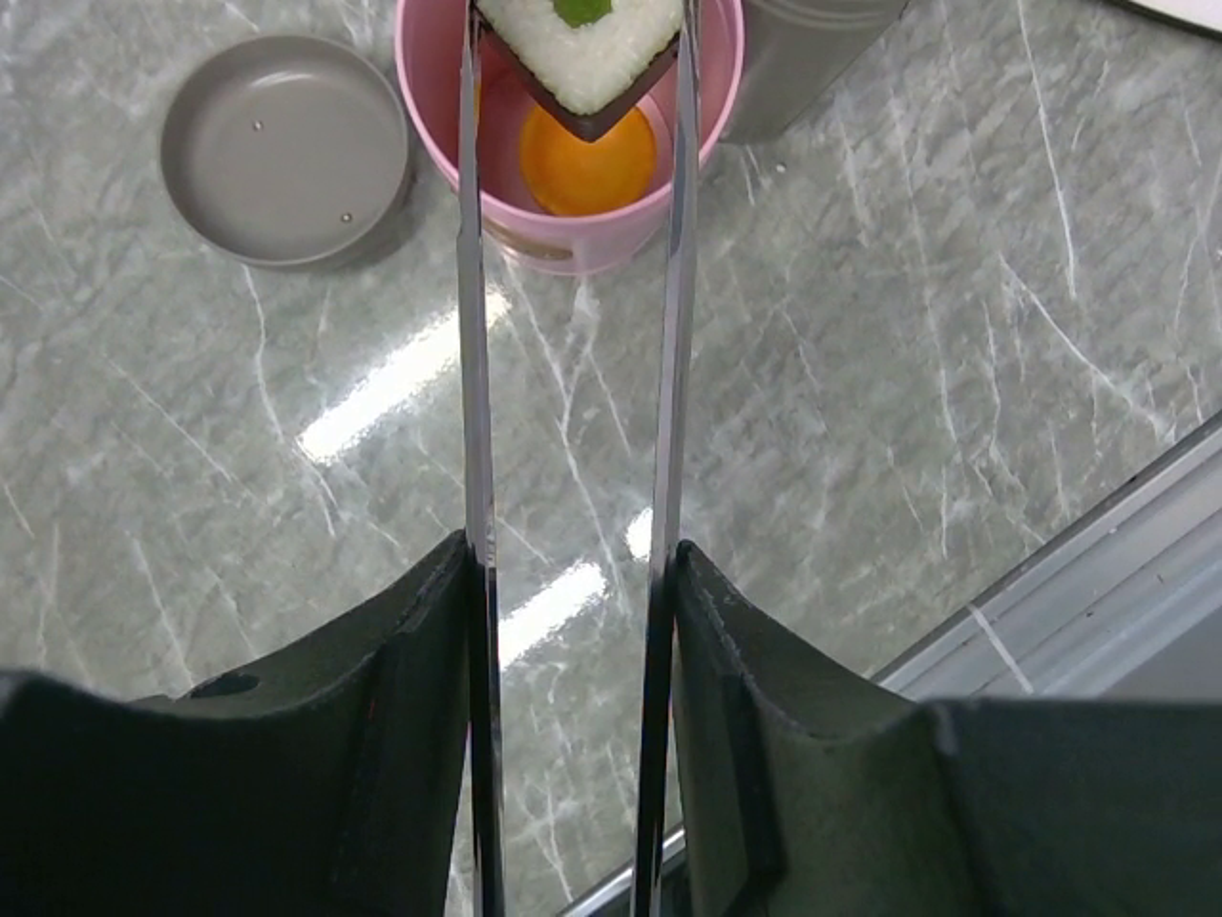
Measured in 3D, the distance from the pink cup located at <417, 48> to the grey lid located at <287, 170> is 6.5 in.
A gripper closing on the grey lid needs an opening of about 4.3 in.
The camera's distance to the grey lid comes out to 14.1 in.
